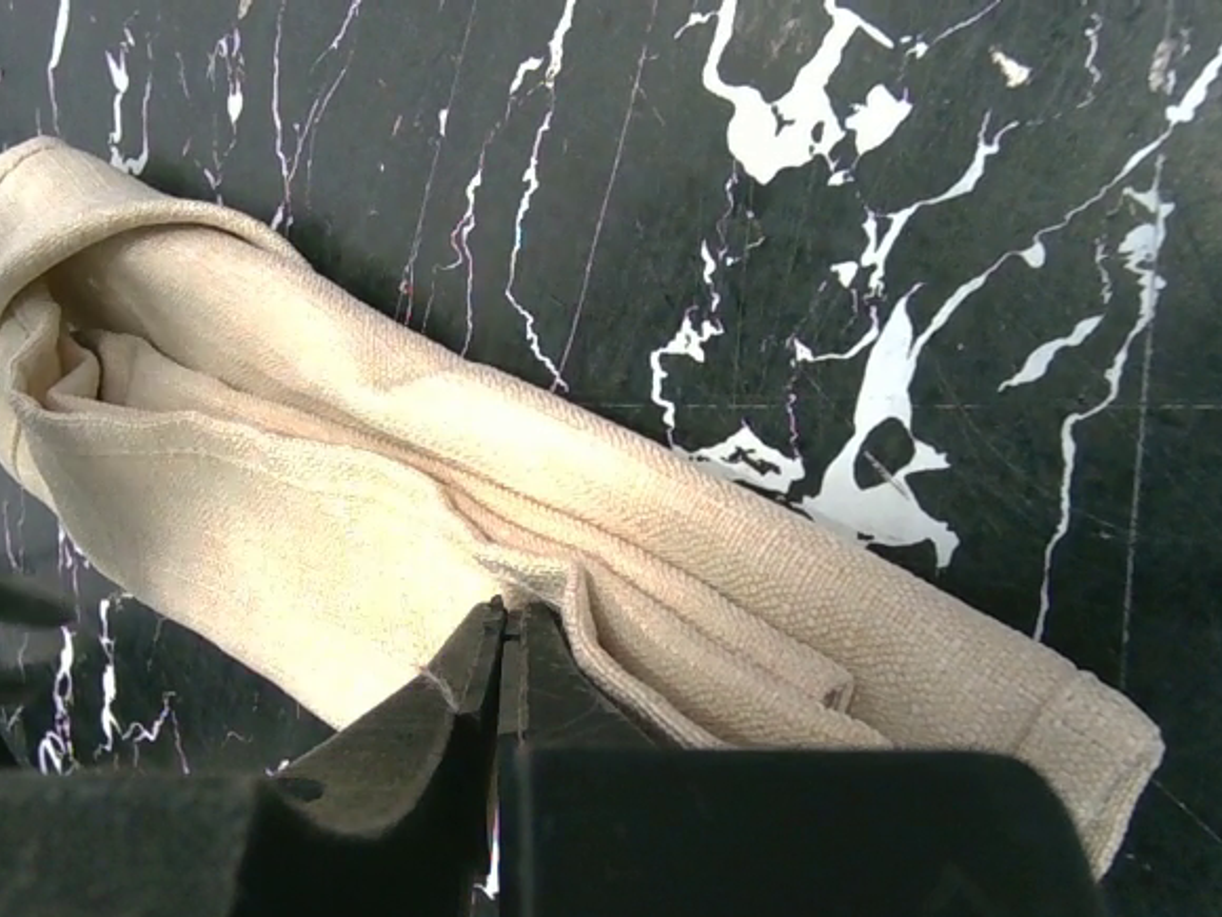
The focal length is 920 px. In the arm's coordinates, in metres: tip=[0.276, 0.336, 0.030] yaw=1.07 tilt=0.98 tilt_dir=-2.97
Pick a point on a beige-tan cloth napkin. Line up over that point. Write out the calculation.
Beige-tan cloth napkin: at (302, 475)
Where the gripper would land: (561, 605)
Gap right in the picture ≈ -0.046 m
Gap up in the picture ≈ 0.022 m
Picture right, in the arm's axes = (cos(yaw), sin(yaw)) = (cos(1.07), sin(1.07)) = (0.480, 0.877)
Picture up, in the arm's axes = (-sin(yaw), cos(yaw)) = (-0.877, 0.480)
Move = gap right × picture right + gap up × picture up = -0.046 × (0.480, 0.877) + 0.022 × (-0.877, 0.480) = (-0.041, -0.030) m
New position = tip + move = (0.276, 0.336) + (-0.041, -0.030) = (0.235, 0.306) m
Length of the move = √((-0.041)² + (-0.030)²) = 0.051 m
Already lined up (within 0.02 m)? 0.051 ≥ 0.02, so no
